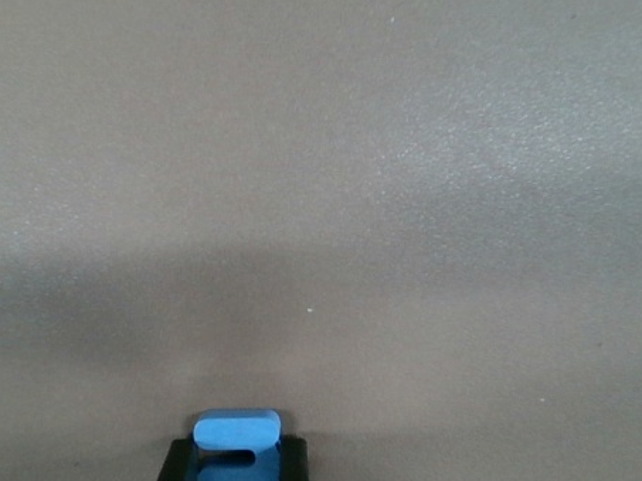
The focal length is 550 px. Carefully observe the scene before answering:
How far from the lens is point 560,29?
15.8cm

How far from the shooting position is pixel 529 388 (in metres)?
0.159

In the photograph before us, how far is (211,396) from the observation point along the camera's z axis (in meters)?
0.154

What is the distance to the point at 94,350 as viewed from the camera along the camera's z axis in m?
0.152

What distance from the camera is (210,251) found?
0.153 meters

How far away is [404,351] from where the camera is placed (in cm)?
15.7

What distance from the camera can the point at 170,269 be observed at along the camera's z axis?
0.501ft

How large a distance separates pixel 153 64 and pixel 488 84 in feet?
0.303

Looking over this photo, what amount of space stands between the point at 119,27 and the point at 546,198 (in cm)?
12.8

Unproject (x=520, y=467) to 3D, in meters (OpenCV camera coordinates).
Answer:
(0.058, 0.066, 0.160)

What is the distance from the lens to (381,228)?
0.511 feet

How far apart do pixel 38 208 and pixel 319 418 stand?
0.100m

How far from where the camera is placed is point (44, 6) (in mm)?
149

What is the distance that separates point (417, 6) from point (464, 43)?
0.016 m

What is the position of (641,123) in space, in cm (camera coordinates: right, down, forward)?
(8.7, -3.2, 15.9)

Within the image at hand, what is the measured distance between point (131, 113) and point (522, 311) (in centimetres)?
12.3

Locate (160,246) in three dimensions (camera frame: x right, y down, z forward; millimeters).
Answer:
(-45, 2, 152)

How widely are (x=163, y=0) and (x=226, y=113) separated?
3.6 cm
